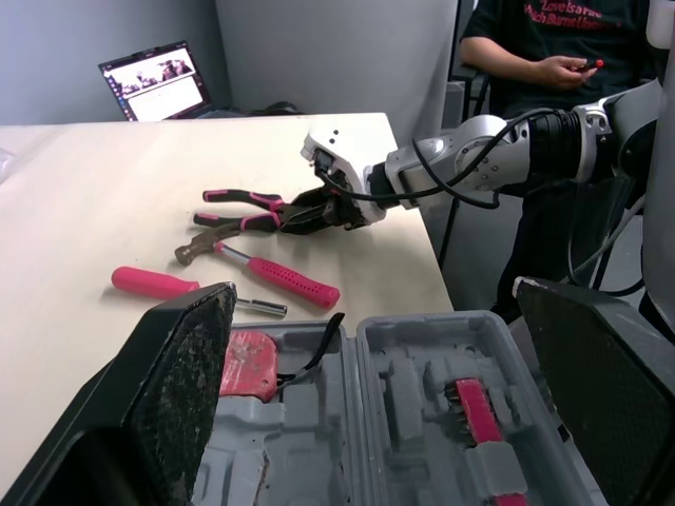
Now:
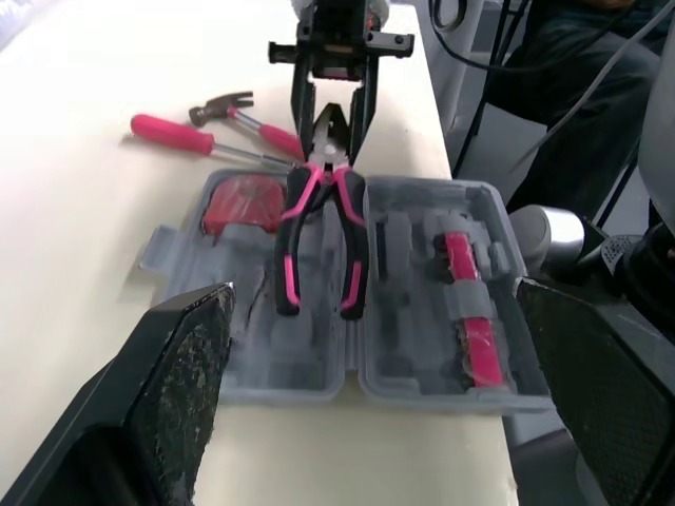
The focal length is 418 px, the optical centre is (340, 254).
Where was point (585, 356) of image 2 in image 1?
on the gripper
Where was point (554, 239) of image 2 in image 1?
hidden
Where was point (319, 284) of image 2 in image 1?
[326, 464]
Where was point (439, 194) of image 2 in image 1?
[442, 328]
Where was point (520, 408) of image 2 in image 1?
out of view
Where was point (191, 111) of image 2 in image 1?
[176, 251]
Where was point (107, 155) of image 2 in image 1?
[87, 315]
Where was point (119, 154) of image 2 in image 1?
[100, 309]
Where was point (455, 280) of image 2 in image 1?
[477, 444]
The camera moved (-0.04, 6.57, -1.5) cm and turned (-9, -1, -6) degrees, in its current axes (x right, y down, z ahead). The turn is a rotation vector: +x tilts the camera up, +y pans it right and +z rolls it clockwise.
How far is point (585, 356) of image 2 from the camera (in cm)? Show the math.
Match in image 1: it moves with the camera, so can't triangulate
Estimated depth ≈ 7.5 cm
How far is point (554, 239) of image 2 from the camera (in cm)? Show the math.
Match in image 1: hidden, so can't triangulate
Estimated depth ≈ 38.5 cm
